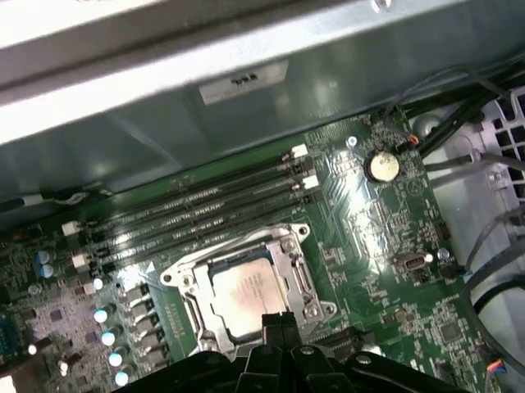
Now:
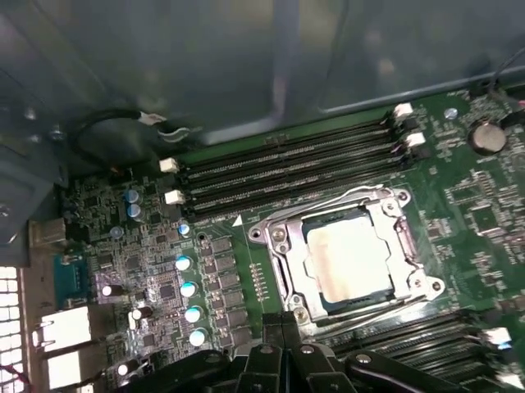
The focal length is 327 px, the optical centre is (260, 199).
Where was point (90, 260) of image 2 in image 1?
[14, 317]
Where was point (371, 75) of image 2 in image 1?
[259, 129]
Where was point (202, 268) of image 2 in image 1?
[121, 313]
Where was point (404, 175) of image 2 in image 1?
[305, 209]
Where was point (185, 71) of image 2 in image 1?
[54, 173]
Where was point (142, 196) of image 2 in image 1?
[54, 252]
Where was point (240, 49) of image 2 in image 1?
[103, 153]
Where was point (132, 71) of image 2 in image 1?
out of view
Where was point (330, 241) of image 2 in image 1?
[233, 282]
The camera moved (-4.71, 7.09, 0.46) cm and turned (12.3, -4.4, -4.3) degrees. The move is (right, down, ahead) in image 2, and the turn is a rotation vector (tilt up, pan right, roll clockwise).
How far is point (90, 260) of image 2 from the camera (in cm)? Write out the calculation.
Match in image 1: (14, 317)
Lens distortion: small
Without the rotation = (14, 317) rotated by (-12.3, 4.4, 4.3) degrees = (19, 375)
Disparity in y = 375 - 260 = 115 px
Pixels from centre = 375 - 199 = 176 px
Depth = (focal length × move down - pixels from centre × move ahead) / disparity = (327 × 7.09 - 176 × 0.46) / 115 = (2318.43 - 80.96) / 115 = 2237.47 / 115 = 19.5 cm
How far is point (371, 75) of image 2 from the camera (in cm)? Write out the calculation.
Match in image 1: (259, 129)
Lens distortion: small
Without the rotation = (259, 129) rotated by (-12.3, 4.4, 4.3) degrees = (287, 201)
Disparity in y = 201 - 75 = 126 px
Pixels from centre = 201 - 199 = 2 px
Depth = (focal length × move down - pixels from centre × move ahead) / disparity = (327 × 7.09 - 2 × 0.46) / 126 = (2318.43 - 0.92) / 126 = 2317.51 / 126 = 18.4 cm
